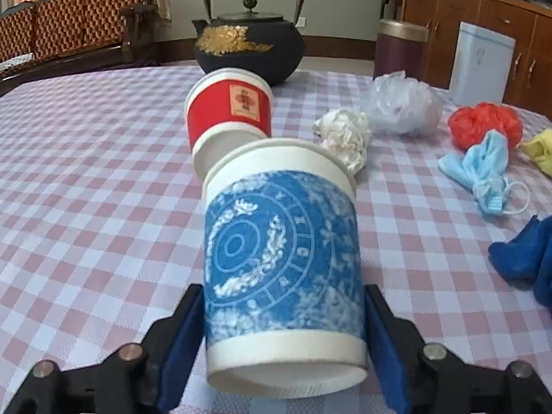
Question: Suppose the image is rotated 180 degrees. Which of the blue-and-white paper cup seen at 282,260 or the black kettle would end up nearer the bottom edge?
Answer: the black kettle

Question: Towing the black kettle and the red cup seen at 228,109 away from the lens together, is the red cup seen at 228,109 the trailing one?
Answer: yes

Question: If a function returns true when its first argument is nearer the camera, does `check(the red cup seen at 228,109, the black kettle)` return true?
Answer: yes

